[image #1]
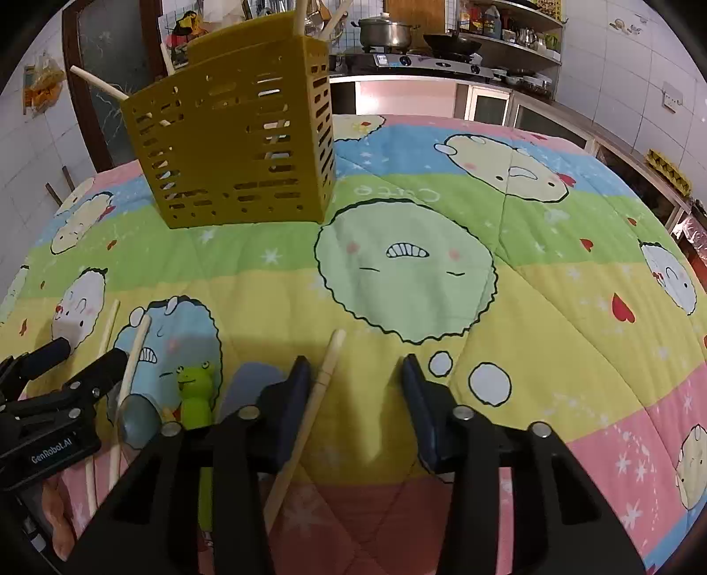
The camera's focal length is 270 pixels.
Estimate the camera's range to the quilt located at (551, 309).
Looks like 13.2 cm.
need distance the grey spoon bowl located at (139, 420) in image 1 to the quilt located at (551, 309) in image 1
It's about 23.5 cm.
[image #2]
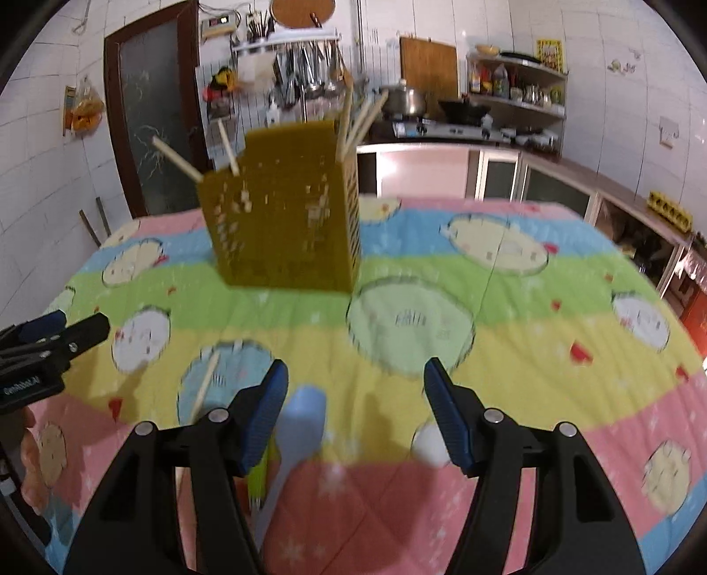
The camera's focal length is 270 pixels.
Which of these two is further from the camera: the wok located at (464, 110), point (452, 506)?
That's the wok located at (464, 110).
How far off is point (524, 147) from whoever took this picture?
I'd say 133.6 cm.
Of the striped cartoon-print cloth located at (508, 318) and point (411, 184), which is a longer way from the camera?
Point (411, 184) is farther.
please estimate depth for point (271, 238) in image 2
Close to 24.8 cm.
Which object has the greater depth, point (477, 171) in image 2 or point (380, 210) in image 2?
My answer is point (477, 171) in image 2.
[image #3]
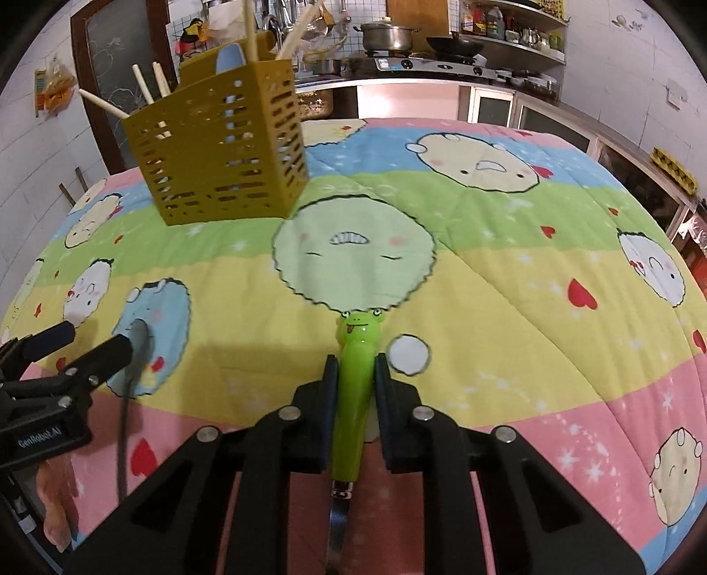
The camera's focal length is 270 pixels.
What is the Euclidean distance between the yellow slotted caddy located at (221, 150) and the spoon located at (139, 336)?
Just about 15.0 cm.
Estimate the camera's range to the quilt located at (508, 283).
Depth: 15.1 cm.
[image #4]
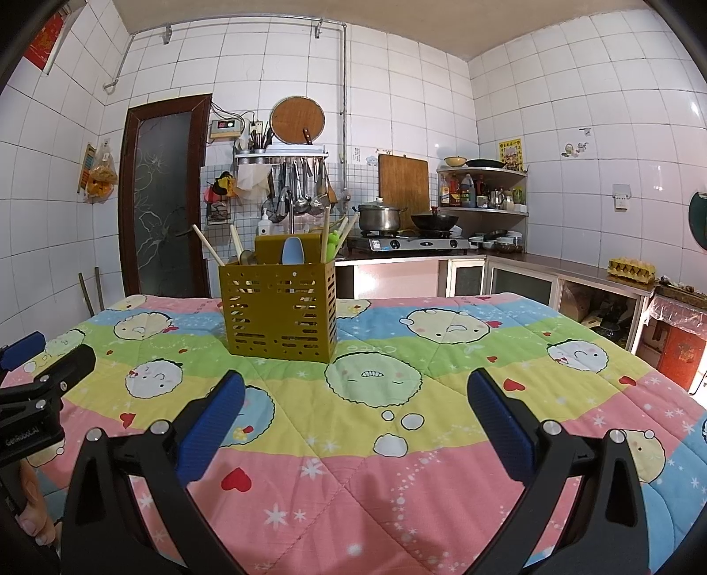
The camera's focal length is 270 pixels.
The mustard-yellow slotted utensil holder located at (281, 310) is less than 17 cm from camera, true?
No
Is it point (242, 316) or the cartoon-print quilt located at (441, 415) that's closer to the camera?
Going with the cartoon-print quilt located at (441, 415).
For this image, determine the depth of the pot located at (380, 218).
The depth is 148.7 cm.
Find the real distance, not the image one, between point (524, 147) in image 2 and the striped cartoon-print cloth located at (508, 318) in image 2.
Estimated: 175.0 cm.
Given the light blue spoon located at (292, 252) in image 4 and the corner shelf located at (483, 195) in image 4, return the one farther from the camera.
That would be the corner shelf.
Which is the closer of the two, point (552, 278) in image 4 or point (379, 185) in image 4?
Point (552, 278) in image 4 is closest.
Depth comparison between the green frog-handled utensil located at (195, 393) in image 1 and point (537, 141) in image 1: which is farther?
It would be point (537, 141) in image 1.
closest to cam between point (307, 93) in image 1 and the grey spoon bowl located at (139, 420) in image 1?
It looks like the grey spoon bowl located at (139, 420) in image 1 is nearer.
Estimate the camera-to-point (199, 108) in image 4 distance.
Roughly 127.5 cm from the viewpoint.
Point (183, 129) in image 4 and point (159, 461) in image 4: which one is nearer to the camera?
Point (159, 461) in image 4 is the nearer one.
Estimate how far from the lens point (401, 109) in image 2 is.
It's roughly 111.1 cm from the lens.
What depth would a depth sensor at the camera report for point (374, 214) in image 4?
I'd estimate 149.0 cm.
